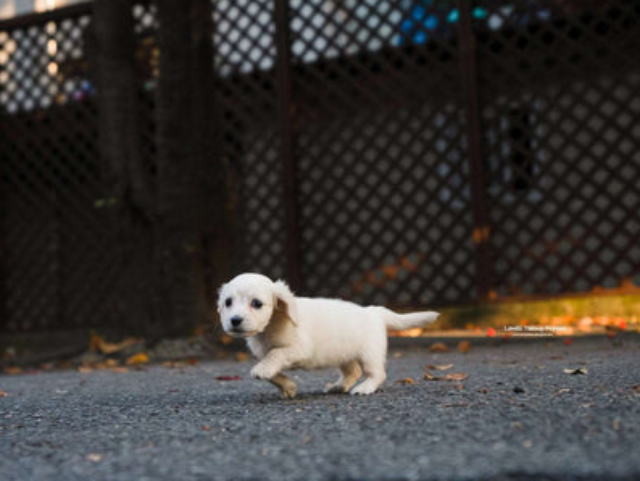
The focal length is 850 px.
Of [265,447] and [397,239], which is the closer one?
[265,447]

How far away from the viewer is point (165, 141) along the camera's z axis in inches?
232

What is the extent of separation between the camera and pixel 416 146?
9.21m

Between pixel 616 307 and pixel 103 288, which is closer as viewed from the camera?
pixel 616 307

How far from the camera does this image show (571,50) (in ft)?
21.3

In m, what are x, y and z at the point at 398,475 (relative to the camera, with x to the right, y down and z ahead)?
(0.15, 0.46, 1.66)

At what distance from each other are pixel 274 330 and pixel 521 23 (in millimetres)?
4829

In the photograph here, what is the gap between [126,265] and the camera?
5989 millimetres

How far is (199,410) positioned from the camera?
285cm

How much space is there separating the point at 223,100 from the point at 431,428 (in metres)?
5.70

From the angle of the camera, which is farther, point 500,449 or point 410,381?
point 410,381

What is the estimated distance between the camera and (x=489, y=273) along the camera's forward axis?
6.32 m

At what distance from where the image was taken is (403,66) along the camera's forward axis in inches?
280

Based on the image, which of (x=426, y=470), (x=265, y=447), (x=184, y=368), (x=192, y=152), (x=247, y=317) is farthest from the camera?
(x=192, y=152)

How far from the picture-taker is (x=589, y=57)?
6.35 m

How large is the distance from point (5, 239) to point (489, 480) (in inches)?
288

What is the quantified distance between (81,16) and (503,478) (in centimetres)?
721

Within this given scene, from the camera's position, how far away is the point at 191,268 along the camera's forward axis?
5844mm

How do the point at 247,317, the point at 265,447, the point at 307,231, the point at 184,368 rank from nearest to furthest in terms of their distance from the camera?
the point at 265,447, the point at 247,317, the point at 184,368, the point at 307,231

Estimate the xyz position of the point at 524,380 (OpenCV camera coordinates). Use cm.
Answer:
(80, 54, 331)

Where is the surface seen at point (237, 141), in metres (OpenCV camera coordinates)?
(-0.74, -0.90, 7.71)

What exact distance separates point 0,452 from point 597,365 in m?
2.58

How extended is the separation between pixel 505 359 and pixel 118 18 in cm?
380
